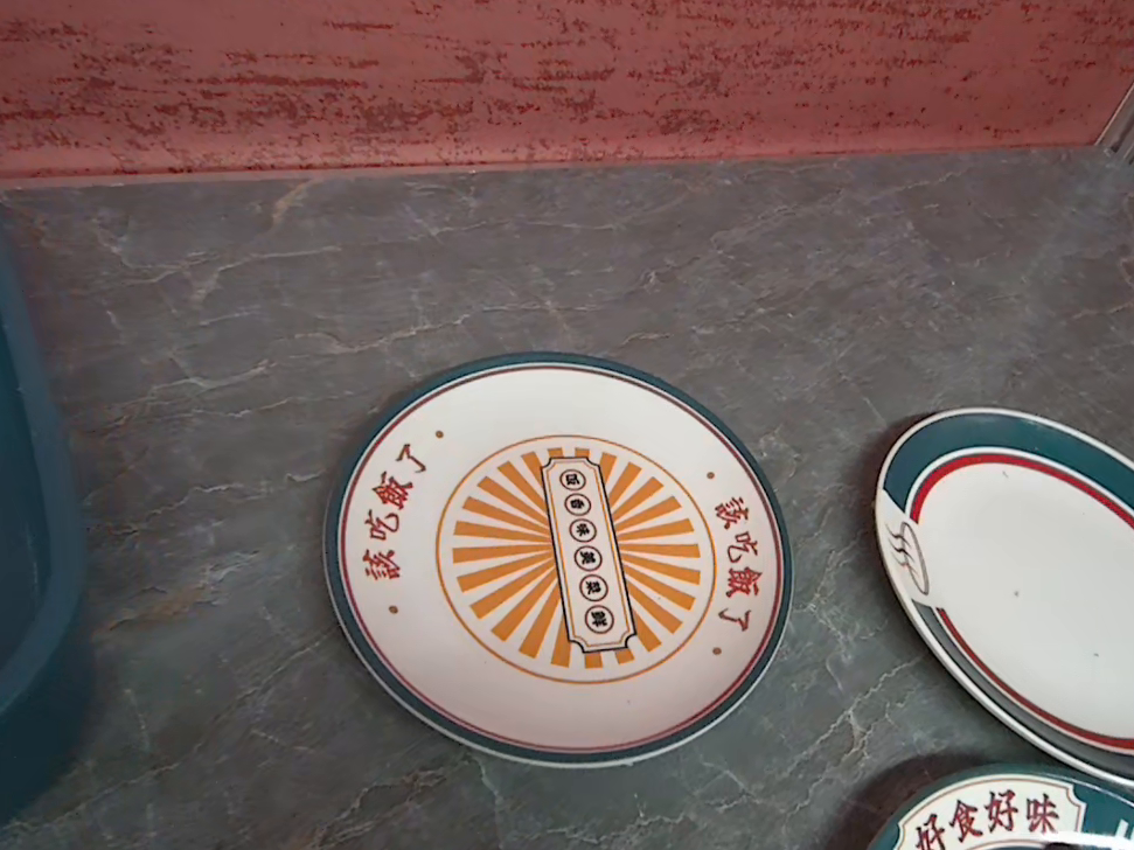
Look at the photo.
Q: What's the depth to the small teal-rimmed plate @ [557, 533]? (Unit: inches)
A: 12.6
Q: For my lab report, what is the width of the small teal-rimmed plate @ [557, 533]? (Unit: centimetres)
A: 17.6
